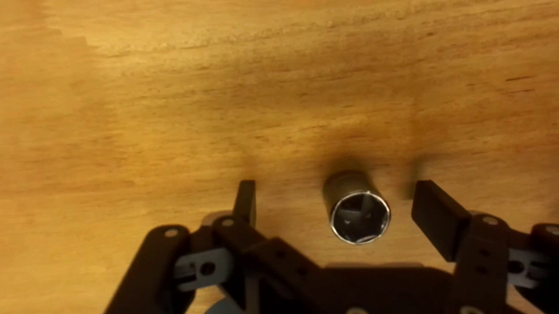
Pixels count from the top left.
**what is distance of the socket at 349,188 to the camera**
The camera is 14.6 cm from the socket at 349,188.

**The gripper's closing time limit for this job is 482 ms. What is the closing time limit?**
The closing time limit is 482 ms.

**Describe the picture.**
A small cylindrical metal socket sits on a wooden surface between the black fingers of a gripper.

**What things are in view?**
A metal socket, a wooden surface and a black gripper are in view.

**Roughly how far is the socket at 349,188 from point 50,240 in the actual scene?**
Roughly 17.2 cm in a straight line.

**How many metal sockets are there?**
There is one metal socket.

**Guess how far point 38,241 is from the lens.**
18.6 cm from the camera.

**Say the depth of point 50,240.**
Depth: 18.5 cm.

